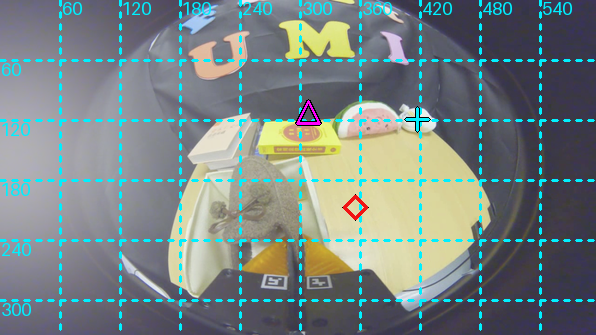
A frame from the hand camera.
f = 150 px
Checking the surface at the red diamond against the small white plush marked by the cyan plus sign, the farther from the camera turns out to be the small white plush marked by the cyan plus sign.
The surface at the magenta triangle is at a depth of 0.760 metres.
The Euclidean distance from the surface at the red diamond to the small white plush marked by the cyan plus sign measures 0.569 metres.
